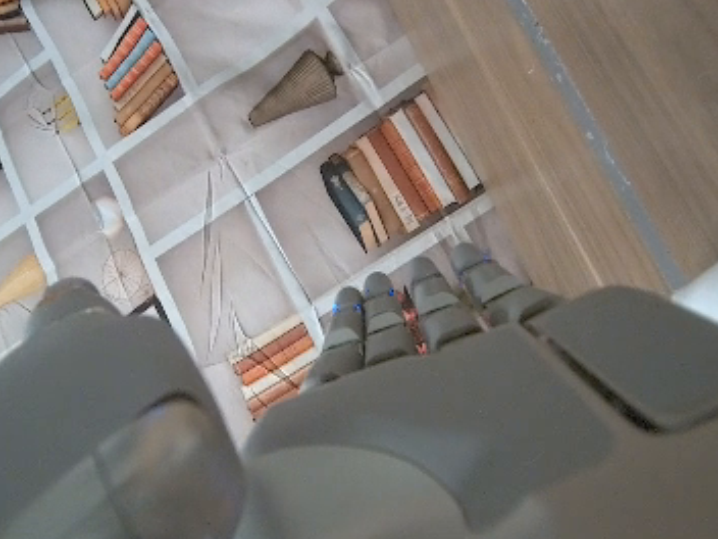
Distance of the bookshelf backdrop at <192, 131> relative to the spot at pixel <390, 45>? About 28.7 centimeters.
Report the depth value at the spot at pixel <555, 56>. About 28.0 centimeters.
Tell me the distance from the camera to the spot at pixel <88, 9>. About 64.2 centimeters.
